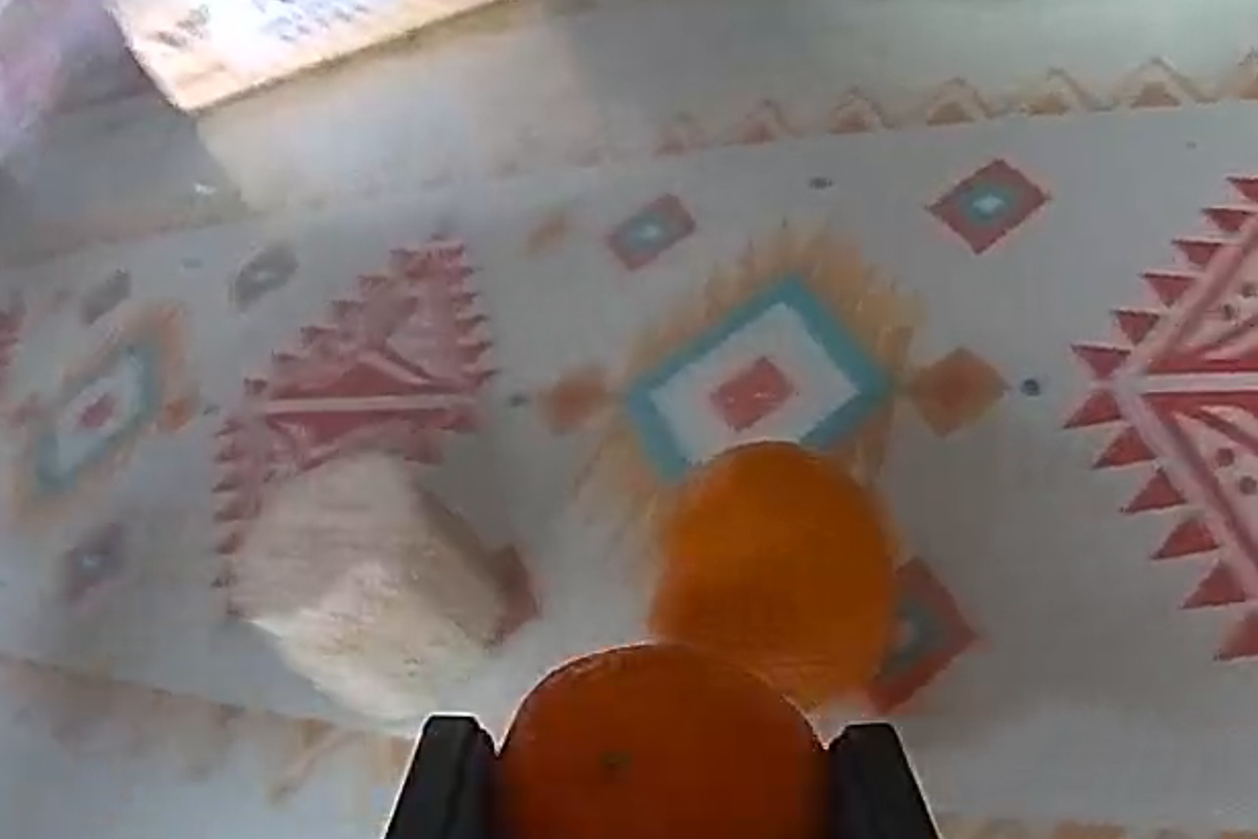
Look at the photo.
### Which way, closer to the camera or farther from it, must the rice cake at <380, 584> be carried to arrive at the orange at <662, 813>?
closer

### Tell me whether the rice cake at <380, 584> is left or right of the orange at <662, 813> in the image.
left

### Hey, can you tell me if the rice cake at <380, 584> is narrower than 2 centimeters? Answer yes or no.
no

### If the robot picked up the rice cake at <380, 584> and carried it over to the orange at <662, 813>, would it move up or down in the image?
down

